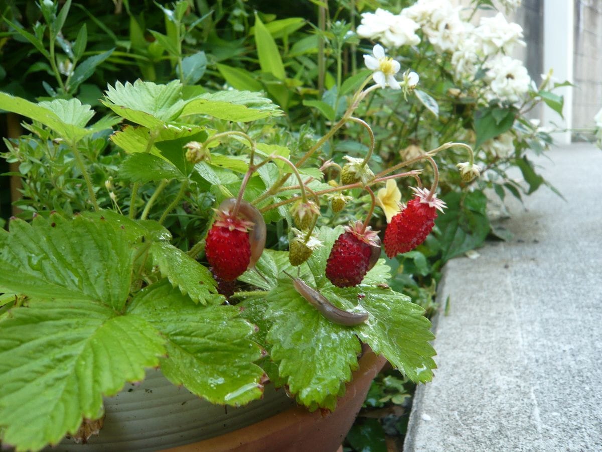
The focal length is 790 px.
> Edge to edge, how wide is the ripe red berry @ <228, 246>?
around 1 centimeter
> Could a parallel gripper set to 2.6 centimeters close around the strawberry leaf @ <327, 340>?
no
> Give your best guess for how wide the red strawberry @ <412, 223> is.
around 1 centimeter
